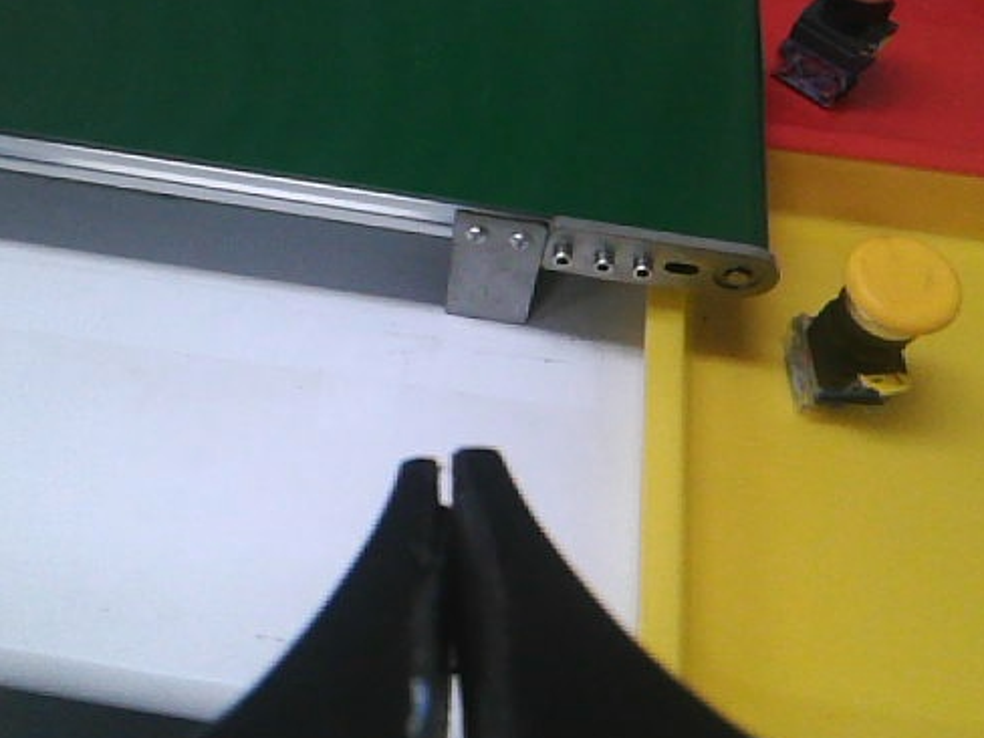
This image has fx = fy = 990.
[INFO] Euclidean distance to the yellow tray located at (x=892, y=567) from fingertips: 29.3cm
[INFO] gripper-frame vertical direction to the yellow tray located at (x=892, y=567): down
